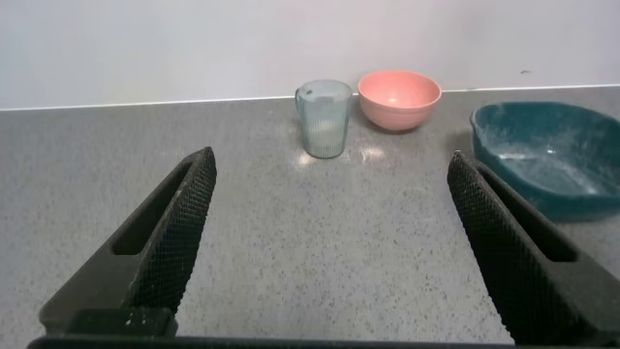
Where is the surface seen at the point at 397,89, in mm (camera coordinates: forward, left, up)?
(583, -175, 156)

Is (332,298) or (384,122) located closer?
(332,298)

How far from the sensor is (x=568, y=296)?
0.066 meters

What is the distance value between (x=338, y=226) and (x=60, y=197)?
45.3cm

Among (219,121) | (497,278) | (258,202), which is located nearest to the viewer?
(497,278)

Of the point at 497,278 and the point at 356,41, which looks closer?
the point at 497,278

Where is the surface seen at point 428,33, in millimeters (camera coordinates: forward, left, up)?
(575, -231, 259)

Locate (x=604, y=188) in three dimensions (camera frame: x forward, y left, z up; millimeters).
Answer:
(439, -425, -22)

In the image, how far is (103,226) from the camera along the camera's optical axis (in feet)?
1.537

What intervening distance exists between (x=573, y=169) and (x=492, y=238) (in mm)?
517

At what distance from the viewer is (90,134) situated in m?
0.605

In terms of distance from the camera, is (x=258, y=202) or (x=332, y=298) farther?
(x=258, y=202)

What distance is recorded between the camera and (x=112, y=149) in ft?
1.887

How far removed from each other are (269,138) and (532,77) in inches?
22.13

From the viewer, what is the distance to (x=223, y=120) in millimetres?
613

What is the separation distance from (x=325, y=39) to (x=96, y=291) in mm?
587

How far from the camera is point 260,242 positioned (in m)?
0.428

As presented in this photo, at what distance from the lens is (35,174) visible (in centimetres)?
54.2

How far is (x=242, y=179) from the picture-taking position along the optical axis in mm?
508

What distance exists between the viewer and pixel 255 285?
385 millimetres

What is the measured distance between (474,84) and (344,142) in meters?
0.347

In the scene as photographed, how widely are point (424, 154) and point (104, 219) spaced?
0.526m

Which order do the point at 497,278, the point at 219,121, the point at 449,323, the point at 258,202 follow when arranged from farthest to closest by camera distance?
the point at 219,121 → the point at 258,202 → the point at 449,323 → the point at 497,278
